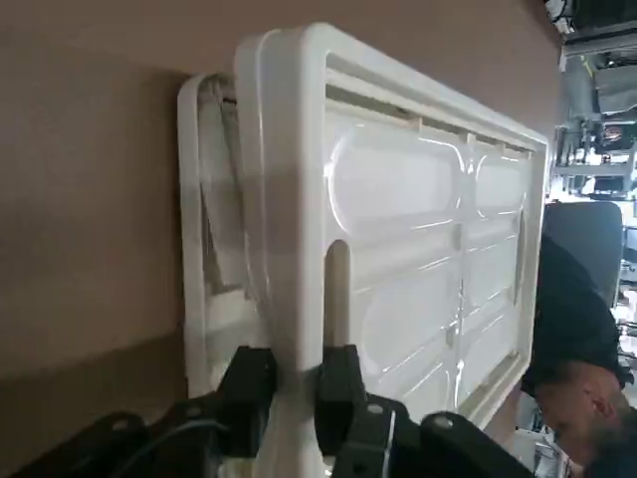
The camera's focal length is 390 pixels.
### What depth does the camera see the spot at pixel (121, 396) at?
Approximately 18.6cm

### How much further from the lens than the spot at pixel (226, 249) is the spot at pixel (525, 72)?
Approximately 42.0cm

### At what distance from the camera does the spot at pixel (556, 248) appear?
Approximately 133.4cm

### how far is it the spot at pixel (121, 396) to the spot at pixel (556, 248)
Approximately 147.2cm

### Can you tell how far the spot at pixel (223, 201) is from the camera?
Approximately 20.4cm

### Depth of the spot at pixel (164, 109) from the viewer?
Approximately 18.6cm

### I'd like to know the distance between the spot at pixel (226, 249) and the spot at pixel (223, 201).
Approximately 2.6cm

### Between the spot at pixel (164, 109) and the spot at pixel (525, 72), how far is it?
Approximately 64.4cm

